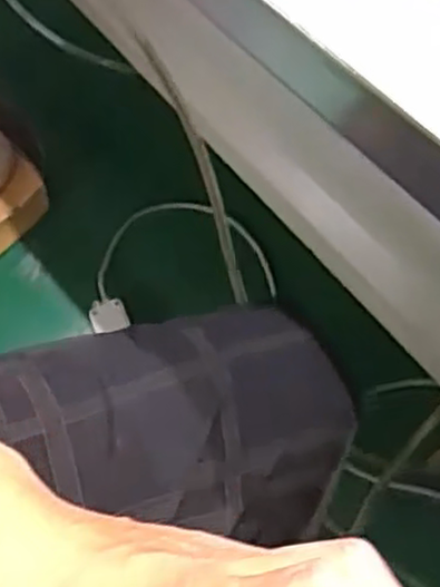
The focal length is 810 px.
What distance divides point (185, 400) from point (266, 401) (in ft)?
0.18

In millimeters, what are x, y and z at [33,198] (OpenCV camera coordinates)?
(-260, -132, 1118)

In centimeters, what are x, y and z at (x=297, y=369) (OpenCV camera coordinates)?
(5.0, 4.7, 54.3)

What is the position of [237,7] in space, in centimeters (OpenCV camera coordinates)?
(1.0, -15.0, 41.2)

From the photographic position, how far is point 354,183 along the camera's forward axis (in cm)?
84.6

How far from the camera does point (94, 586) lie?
0.26 m

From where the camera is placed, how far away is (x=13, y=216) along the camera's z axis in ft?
3.62

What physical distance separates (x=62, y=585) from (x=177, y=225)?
886 mm

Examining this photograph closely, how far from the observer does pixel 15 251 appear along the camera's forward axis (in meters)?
1.12

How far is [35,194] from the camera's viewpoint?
3.665ft

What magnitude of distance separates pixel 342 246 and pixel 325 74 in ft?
1.78

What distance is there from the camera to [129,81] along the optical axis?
4.306 ft

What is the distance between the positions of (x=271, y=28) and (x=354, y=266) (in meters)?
0.55

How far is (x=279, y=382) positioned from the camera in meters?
0.54

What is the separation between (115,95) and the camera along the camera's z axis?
1333mm

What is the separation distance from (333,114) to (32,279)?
0.80m

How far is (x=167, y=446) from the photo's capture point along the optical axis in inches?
19.20
